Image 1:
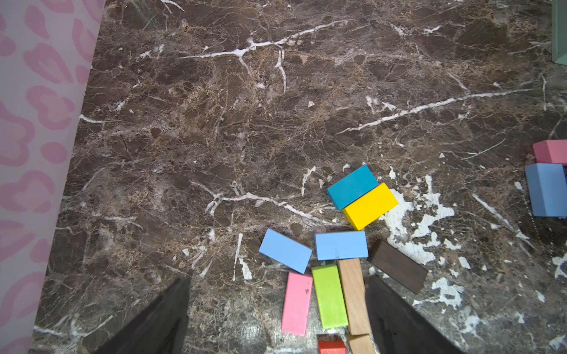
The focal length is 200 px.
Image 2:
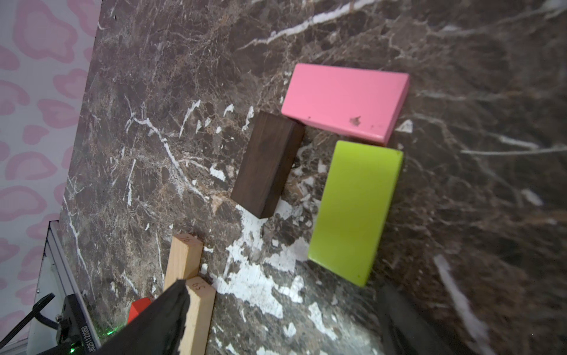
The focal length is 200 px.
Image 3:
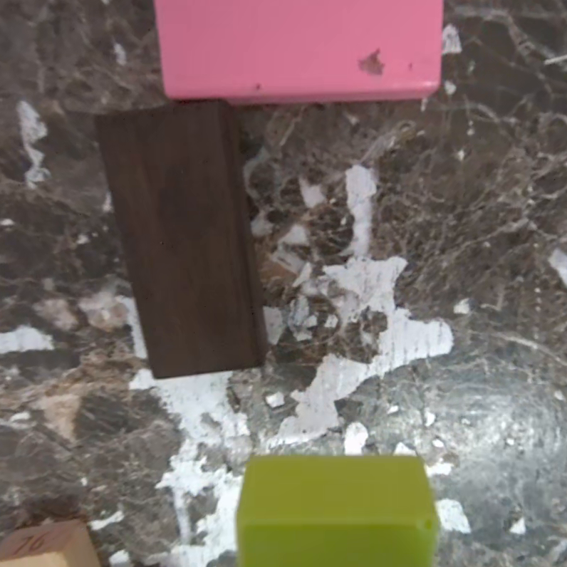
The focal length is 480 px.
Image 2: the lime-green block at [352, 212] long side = 6.0 cm
